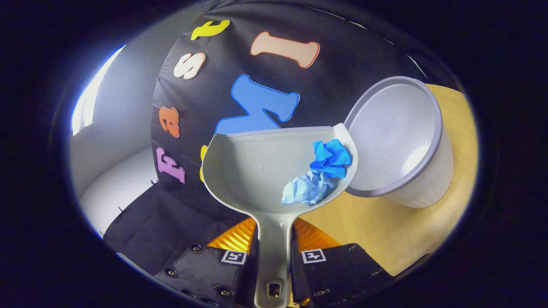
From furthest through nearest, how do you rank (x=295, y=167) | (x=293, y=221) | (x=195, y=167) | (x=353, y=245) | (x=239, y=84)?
(x=195, y=167) → (x=239, y=84) → (x=295, y=167) → (x=293, y=221) → (x=353, y=245)

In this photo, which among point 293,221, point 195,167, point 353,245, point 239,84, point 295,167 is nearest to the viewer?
point 353,245

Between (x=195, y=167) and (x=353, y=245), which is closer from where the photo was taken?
(x=353, y=245)

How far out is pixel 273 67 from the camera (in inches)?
19.49

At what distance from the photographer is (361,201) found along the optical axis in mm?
387

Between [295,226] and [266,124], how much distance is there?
1.815 feet

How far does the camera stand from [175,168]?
0.844 m

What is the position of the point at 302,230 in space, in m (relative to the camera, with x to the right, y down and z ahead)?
(0.025, 0.075, 0.105)

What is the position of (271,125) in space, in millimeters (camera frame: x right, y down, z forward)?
(-16, -163, 605)

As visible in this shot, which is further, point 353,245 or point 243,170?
point 243,170

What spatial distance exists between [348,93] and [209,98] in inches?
26.53

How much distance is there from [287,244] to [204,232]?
1.182 metres

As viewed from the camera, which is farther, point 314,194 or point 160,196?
point 160,196

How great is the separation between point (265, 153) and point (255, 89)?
1.611 feet

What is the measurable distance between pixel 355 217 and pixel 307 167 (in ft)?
1.224

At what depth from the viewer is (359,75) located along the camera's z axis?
0.436m

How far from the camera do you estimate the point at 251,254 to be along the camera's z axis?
74mm

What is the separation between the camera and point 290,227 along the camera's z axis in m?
0.110

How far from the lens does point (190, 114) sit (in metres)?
0.646

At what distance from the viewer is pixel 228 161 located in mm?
207

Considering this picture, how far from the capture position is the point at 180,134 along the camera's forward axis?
71.5 cm

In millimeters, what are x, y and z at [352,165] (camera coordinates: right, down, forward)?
(95, 11, 147)

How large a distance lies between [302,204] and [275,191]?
39 mm
